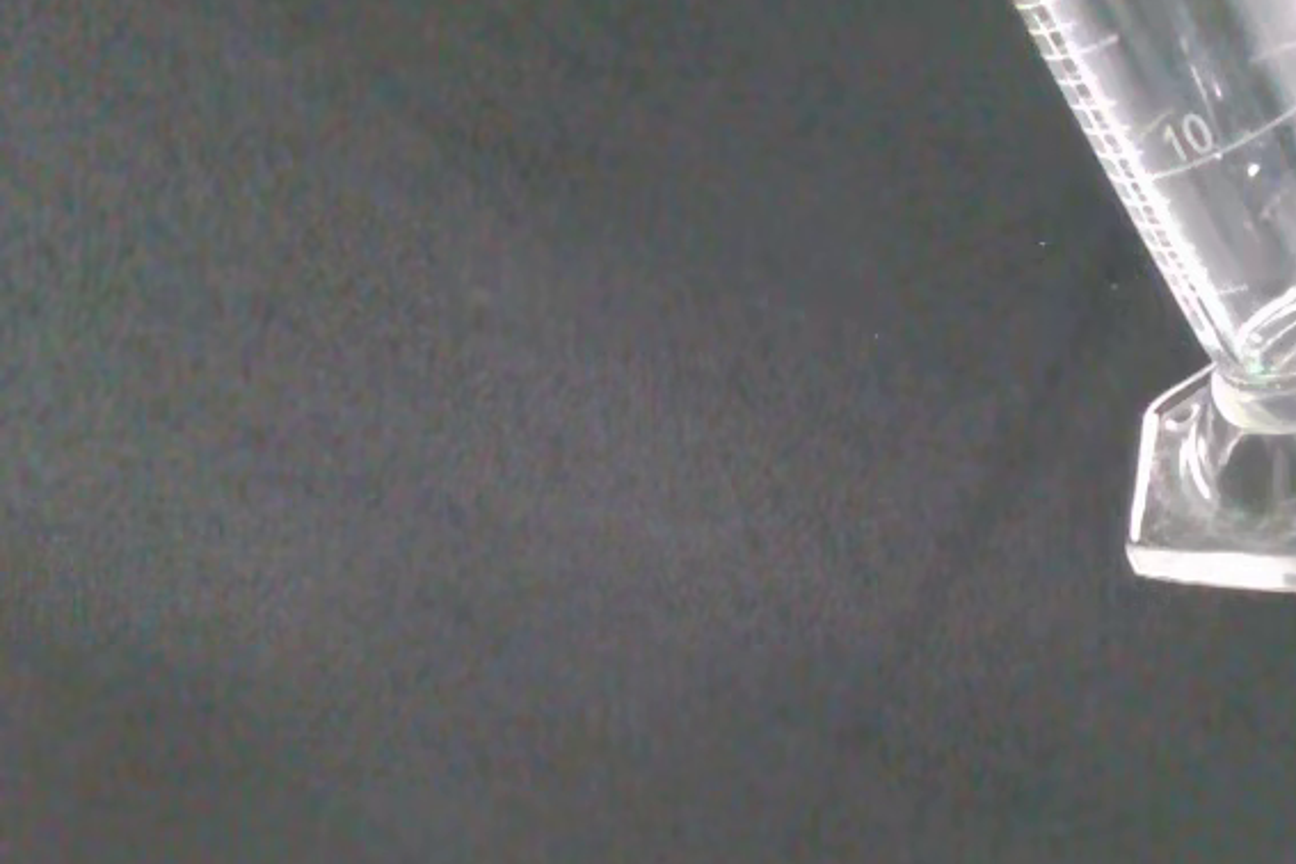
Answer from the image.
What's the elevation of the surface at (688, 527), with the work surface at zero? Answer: about 0.0 inches
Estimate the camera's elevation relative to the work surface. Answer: about 11.3 inches
